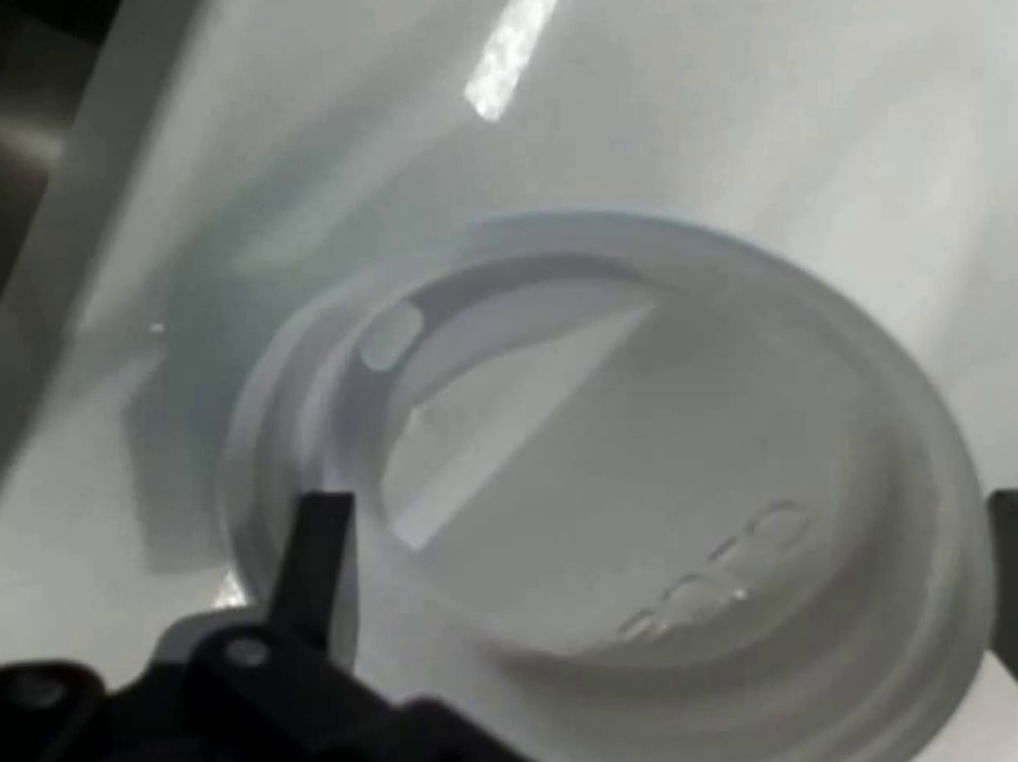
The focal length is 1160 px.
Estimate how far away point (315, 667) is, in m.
0.113
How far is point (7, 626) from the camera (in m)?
0.158
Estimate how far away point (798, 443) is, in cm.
18.8
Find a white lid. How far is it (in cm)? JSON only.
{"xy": [636, 440], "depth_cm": 18.4}
